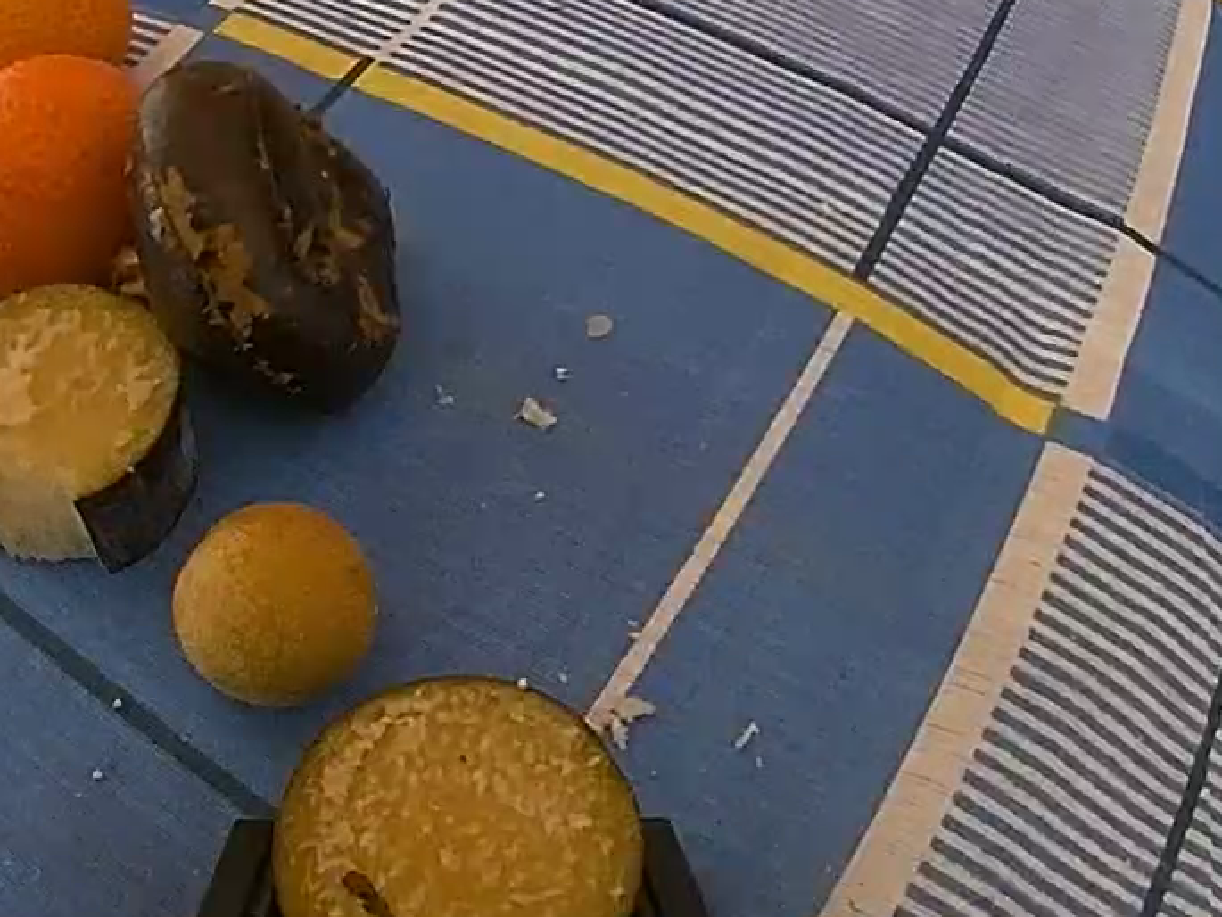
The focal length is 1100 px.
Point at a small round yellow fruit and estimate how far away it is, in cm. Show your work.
Location: (277, 580)
Edges: (196, 670), (354, 539)
Span in the image = √((354 − 196)² + (670 − 539)²) = 205 px
Real span ≈ 2.3 cm
Depth = focal length × real span ÷ span in the image = 1100 × 2.3 ÷ 205 = 12.3 cm
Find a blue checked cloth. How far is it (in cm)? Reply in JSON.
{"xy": [1169, 548], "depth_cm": 13.5}
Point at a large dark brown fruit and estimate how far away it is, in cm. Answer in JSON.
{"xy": [257, 227], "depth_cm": 12.1}
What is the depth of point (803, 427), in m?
0.147
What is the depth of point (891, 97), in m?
0.176
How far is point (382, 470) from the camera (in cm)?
14.8
